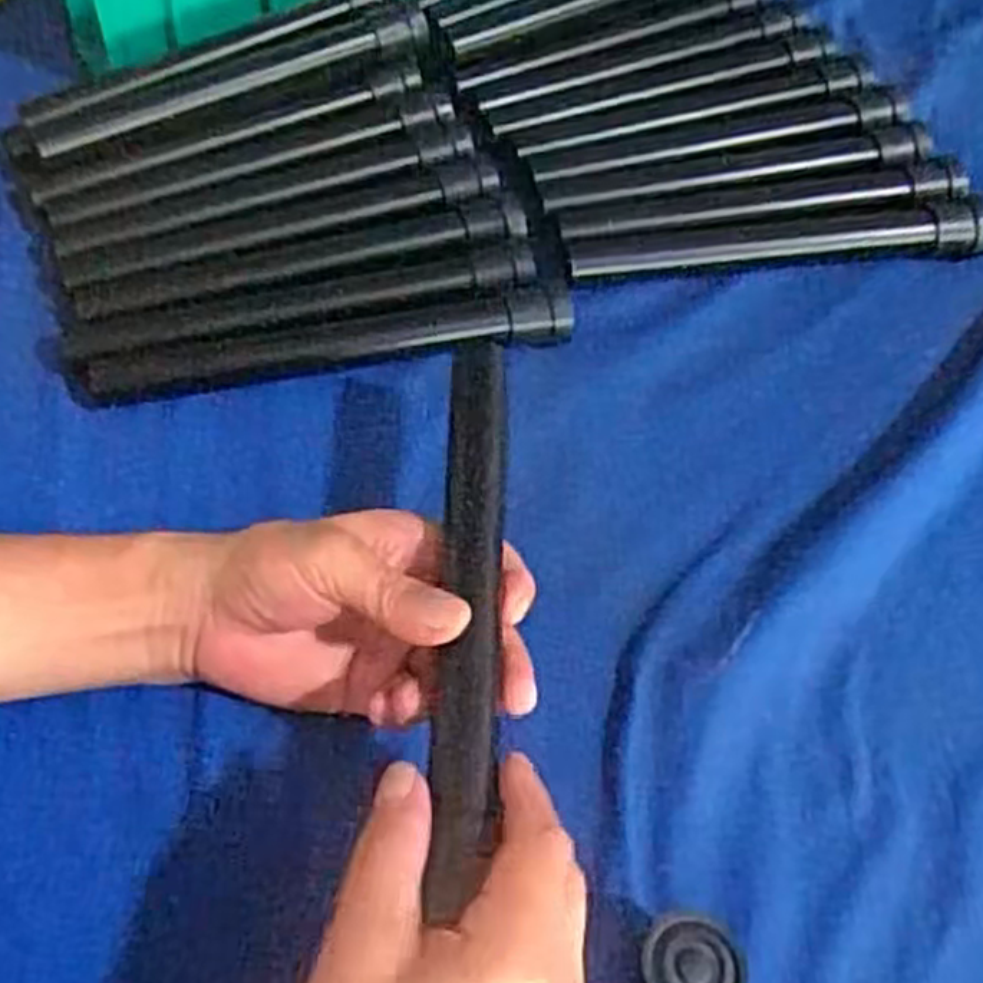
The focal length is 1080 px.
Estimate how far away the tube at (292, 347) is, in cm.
56.7
